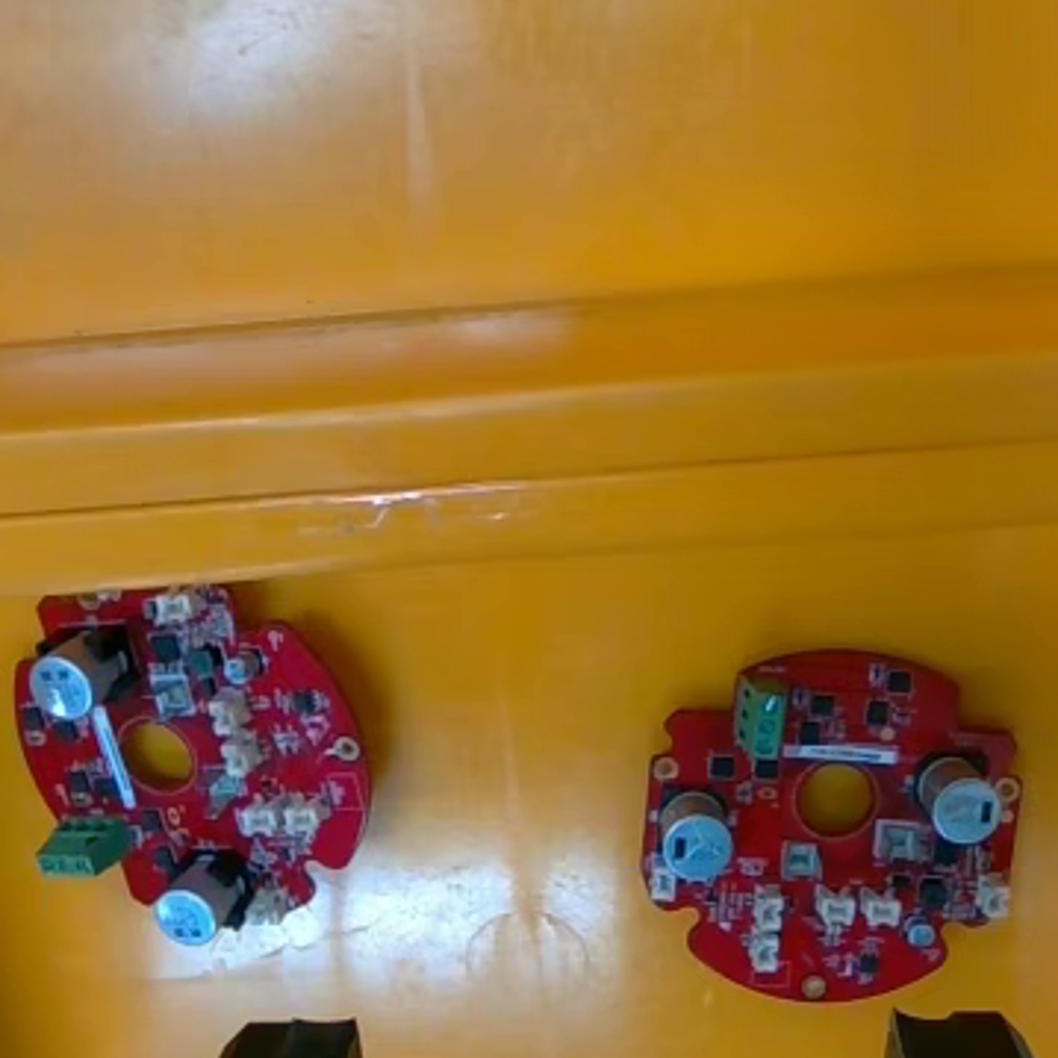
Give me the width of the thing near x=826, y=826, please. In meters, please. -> 0.090 m
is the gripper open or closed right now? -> it's open, with its two dark fingers spread well apart.
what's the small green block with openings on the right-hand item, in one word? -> connector
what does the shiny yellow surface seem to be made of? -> it looks like smooth, glossy plastic.
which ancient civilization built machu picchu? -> the inca
